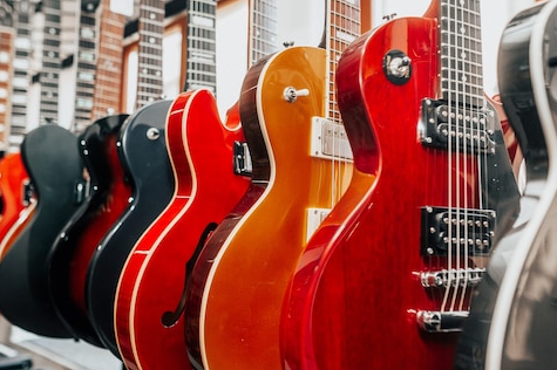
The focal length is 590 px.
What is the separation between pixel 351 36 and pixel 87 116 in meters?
0.95

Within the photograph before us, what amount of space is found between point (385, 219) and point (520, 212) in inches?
5.5

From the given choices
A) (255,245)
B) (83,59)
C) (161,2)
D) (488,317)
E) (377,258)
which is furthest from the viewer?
(83,59)

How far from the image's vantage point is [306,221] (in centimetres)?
83

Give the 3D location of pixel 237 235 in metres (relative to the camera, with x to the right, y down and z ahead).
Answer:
(-0.05, 0.07, 0.78)

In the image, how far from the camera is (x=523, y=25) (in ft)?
2.09

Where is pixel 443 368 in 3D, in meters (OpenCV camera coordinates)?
(0.19, 0.21, 0.68)

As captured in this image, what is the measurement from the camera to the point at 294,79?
2.83ft

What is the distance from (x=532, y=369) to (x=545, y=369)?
0.02 metres

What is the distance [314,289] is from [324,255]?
0.04 metres

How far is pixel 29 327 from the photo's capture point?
130 cm

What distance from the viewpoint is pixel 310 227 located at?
83 cm

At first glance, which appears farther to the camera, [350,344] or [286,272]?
[286,272]

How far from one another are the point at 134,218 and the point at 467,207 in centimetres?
54

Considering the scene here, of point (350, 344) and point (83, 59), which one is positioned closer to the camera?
point (350, 344)

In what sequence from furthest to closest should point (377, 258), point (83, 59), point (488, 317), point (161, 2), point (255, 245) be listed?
1. point (83, 59)
2. point (161, 2)
3. point (255, 245)
4. point (377, 258)
5. point (488, 317)

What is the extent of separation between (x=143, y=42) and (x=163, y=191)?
491mm

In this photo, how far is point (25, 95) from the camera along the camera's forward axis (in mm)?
1996

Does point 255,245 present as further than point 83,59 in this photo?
No

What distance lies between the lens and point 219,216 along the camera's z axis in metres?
0.93

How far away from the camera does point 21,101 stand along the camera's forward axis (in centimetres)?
199

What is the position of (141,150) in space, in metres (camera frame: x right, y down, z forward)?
(-0.24, -0.06, 1.01)

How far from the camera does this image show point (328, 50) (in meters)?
0.92
